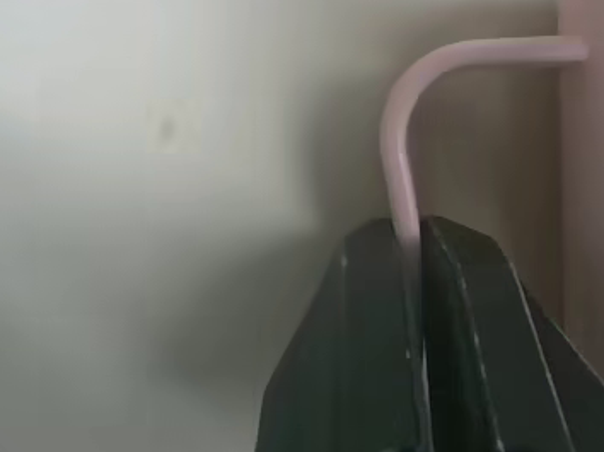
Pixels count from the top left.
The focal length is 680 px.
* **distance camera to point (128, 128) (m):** 0.091
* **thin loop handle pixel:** (394, 120)
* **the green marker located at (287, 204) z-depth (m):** not in this picture
